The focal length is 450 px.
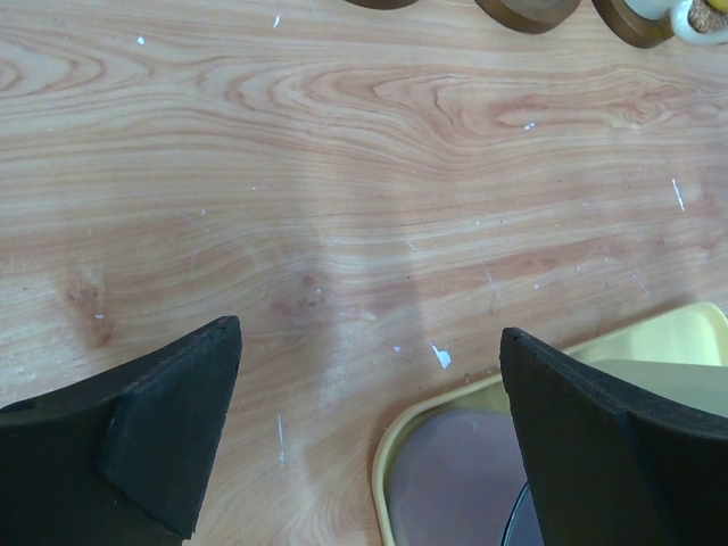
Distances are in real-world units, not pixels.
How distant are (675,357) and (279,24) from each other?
340 millimetres

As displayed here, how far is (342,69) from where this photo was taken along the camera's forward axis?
0.757 ft

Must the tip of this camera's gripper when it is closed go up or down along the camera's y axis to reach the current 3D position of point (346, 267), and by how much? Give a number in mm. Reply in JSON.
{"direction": "up", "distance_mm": 23}

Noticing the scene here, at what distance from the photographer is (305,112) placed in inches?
8.65

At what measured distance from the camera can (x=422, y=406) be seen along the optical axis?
0.216 meters

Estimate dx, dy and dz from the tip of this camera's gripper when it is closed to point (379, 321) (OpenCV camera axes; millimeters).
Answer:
(5, 4, 77)

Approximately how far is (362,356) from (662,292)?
24.6 cm

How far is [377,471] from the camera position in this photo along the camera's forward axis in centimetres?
20.9

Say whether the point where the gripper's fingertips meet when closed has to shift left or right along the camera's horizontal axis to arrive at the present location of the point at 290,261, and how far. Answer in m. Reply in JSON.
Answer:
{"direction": "left", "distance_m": 0.037}

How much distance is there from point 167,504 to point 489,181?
0.231 m

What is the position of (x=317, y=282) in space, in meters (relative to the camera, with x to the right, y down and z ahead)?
(-0.026, 0.003, 0.215)

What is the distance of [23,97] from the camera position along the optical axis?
0.560ft

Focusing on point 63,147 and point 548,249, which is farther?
point 548,249

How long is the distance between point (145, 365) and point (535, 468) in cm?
10.0

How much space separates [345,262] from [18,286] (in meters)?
0.133

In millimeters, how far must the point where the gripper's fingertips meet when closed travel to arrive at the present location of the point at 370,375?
79

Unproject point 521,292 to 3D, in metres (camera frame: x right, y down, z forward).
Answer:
(0.091, 0.010, 0.268)

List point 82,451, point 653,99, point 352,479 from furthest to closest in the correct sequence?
1. point 653,99
2. point 352,479
3. point 82,451

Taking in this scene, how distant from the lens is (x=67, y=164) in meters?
0.175

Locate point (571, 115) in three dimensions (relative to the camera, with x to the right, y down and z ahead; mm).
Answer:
(137, -111, 302)

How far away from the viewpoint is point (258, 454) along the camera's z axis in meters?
0.196

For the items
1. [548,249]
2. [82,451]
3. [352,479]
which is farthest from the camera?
[548,249]

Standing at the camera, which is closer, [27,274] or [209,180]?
[27,274]

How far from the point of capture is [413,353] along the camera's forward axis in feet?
0.765

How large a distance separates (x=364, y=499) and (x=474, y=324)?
0.109 meters

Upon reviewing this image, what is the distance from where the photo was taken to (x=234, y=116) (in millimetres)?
205

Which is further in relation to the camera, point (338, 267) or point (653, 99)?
point (653, 99)
